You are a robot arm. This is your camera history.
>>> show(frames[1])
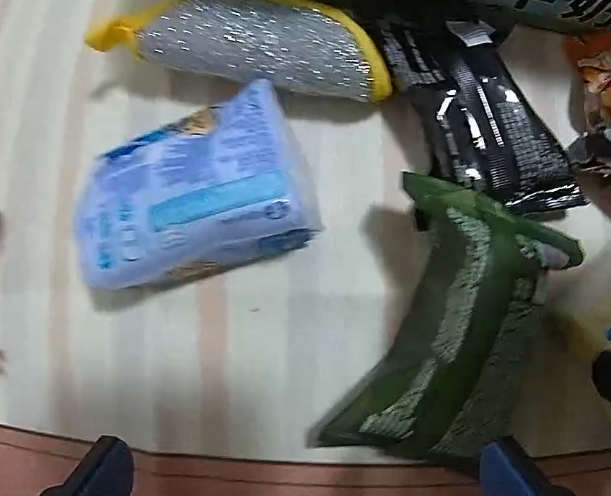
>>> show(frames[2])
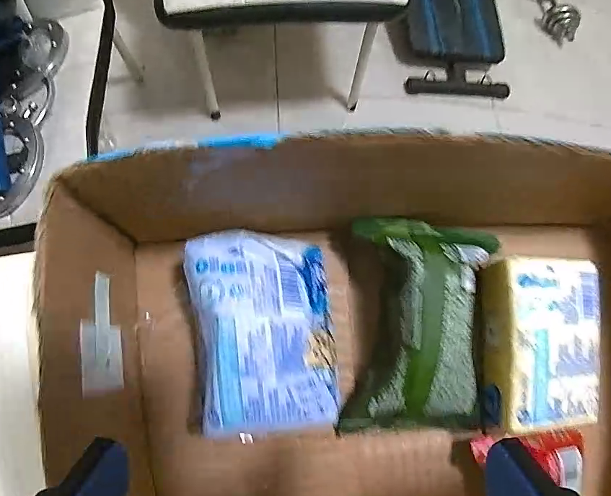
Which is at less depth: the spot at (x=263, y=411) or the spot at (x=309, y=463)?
the spot at (x=263, y=411)

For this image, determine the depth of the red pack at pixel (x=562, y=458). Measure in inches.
7.7 inches

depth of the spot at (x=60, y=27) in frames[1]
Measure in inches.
7.8 inches

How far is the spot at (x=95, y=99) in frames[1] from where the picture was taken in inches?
7.4 inches

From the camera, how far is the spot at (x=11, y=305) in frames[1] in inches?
7.0 inches

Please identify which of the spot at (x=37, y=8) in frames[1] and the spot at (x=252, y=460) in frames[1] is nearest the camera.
the spot at (x=252, y=460) in frames[1]

